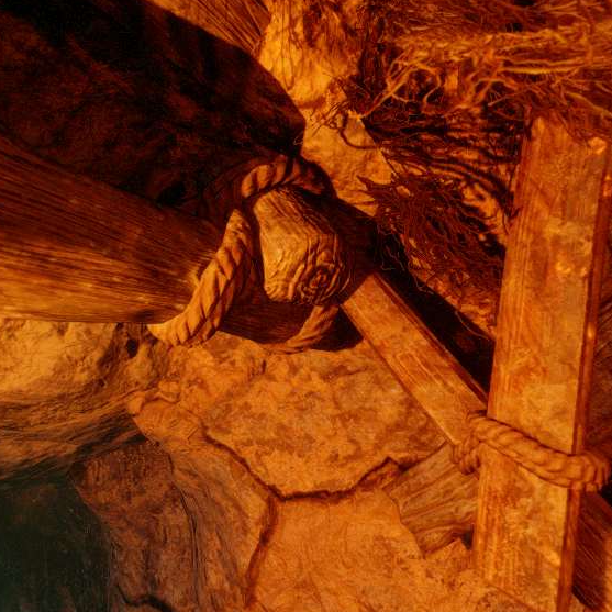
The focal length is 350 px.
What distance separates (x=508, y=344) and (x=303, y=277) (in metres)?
0.58

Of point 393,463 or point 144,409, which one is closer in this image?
point 393,463

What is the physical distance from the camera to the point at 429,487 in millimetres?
1207

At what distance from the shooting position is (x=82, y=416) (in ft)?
6.93

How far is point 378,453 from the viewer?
1.67m

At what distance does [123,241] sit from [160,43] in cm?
56

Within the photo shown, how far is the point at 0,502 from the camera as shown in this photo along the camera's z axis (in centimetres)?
355

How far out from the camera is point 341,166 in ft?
4.17

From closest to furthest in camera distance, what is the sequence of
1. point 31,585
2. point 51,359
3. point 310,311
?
point 310,311 < point 51,359 < point 31,585

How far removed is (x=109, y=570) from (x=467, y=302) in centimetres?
389

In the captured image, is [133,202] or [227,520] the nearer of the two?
[133,202]

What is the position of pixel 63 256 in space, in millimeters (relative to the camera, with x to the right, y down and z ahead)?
(-508, -104, 762)

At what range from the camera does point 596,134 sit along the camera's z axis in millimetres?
722

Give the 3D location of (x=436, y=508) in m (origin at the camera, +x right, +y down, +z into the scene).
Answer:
(0.45, 0.69, 1.18)

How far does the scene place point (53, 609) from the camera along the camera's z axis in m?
3.68

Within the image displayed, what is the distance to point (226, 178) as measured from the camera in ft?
3.72

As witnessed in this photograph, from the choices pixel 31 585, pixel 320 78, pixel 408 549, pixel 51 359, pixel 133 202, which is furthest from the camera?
pixel 31 585

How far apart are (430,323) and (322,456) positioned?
3.32ft

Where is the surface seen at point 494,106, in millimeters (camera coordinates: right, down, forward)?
(660, -696, 1192)

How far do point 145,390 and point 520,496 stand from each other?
2.00 metres

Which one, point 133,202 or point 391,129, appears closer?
point 133,202

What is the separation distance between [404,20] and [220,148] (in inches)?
30.7

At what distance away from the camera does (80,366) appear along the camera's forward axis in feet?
6.18
